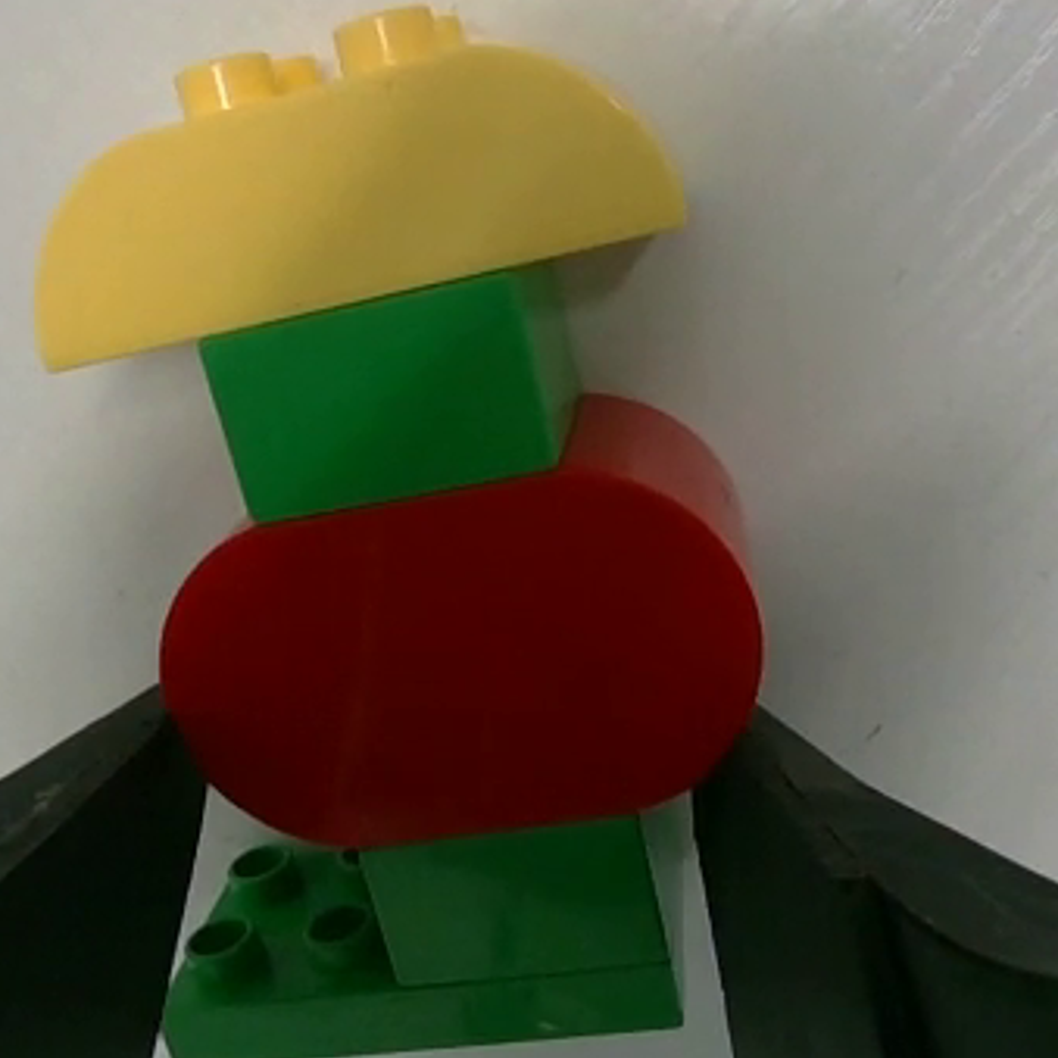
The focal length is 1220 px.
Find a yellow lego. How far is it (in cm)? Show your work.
Position in the image: (454, 154)
Opposite edges: (51, 229), (621, 100)
Size in pixels = sqrt((621 - 51)^2 + (229 - 100)^2) = 584 px
Actual size: about 5.3 cm
Distance = focal length * actual size / size in pixels = 1220 * 5.3 / 584 = 11.1 cm
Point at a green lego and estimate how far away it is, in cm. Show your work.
Position in the image: (432, 388)
Opposite edges: (374, 302), (418, 494)
Size in pixels = sqrt((418 - 374)^2 + (494 - 302)^2) = 197 px
Actual size: about 1.8 cm
Distance = focal length * actual size / size in pixels = 1220 * 1.8 / 197 = 11.1 cm
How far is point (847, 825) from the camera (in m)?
0.10
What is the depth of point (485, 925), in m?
0.14
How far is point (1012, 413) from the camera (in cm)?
13.6
